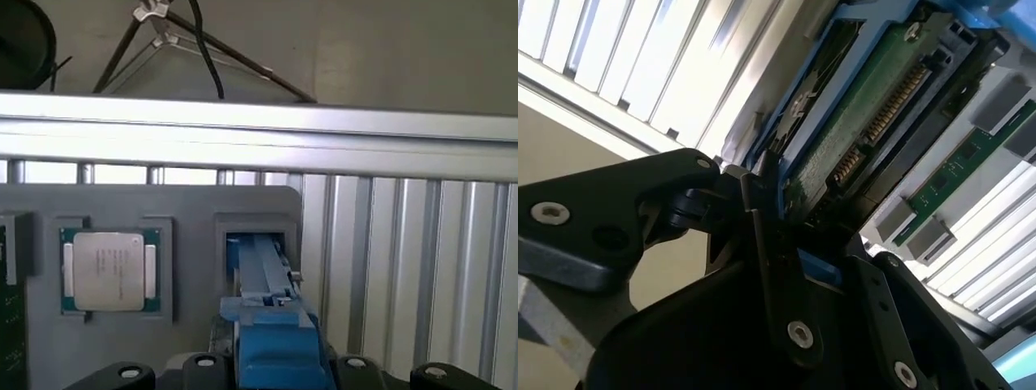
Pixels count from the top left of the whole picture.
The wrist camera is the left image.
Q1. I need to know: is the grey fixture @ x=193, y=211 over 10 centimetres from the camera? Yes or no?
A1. Yes

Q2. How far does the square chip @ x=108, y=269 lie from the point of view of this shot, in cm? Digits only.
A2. 23.1

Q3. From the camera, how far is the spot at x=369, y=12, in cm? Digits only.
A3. 107.3

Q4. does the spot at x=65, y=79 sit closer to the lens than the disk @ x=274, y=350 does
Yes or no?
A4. No

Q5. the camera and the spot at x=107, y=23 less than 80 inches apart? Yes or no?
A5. Yes

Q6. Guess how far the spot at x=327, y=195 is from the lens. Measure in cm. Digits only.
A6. 27.3

